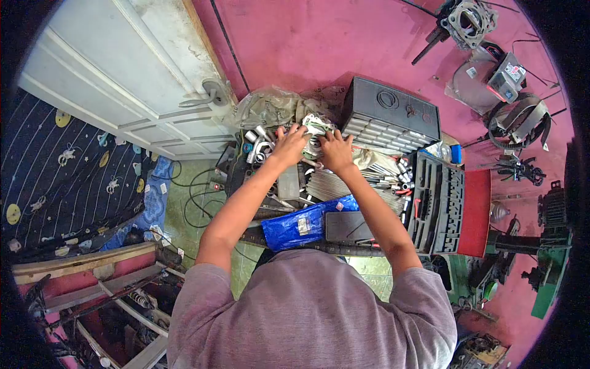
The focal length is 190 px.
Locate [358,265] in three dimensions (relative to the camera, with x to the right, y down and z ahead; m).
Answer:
(0.534, 0.623, 1.323)

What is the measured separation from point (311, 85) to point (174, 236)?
1.47 meters

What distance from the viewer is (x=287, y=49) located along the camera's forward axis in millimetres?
418

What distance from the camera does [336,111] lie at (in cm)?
58.8

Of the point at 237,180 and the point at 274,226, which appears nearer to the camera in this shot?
the point at 274,226

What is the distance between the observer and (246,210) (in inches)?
15.58

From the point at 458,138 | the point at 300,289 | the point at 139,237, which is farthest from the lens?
the point at 139,237

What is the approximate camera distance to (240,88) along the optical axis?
626 mm

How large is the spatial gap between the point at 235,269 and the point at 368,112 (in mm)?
1351

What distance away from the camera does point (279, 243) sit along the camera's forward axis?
0.56 m

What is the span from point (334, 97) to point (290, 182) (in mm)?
320

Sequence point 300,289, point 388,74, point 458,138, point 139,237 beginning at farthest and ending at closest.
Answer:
point 139,237 → point 458,138 → point 388,74 → point 300,289

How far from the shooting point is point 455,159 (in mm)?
598

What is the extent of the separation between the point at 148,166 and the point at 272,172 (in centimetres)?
147.3

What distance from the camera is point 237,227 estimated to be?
36.7 cm

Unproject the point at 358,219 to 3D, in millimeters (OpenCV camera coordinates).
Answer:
(215, 105, 561)

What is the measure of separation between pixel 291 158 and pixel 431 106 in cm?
47.4

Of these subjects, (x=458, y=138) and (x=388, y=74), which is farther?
(x=458, y=138)

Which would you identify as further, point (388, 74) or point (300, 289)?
point (388, 74)

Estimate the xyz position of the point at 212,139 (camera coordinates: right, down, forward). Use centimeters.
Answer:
(-43.7, -26.2, 99.5)

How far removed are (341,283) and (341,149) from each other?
338 millimetres

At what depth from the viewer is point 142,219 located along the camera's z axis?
51.28 inches

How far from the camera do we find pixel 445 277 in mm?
1058
